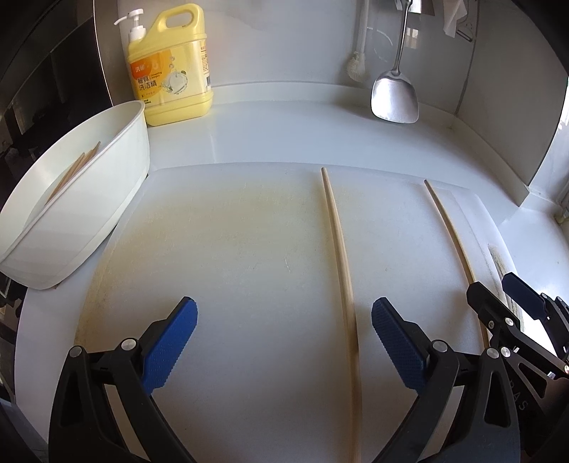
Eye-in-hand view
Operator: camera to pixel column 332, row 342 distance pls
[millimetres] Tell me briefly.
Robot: Approximately 106 mm.
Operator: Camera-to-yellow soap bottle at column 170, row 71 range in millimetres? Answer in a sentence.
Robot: The camera is 235 mm from the yellow soap bottle at column 170, row 71.
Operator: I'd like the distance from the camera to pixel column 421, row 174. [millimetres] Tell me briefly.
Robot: Depth: 220 mm.
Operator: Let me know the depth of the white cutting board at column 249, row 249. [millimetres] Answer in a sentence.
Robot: The camera is 142 mm from the white cutting board at column 249, row 249.
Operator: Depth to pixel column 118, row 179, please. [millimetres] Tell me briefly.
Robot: Looks like 145 mm.
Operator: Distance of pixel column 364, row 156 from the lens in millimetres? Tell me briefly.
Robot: Its depth is about 233 mm.
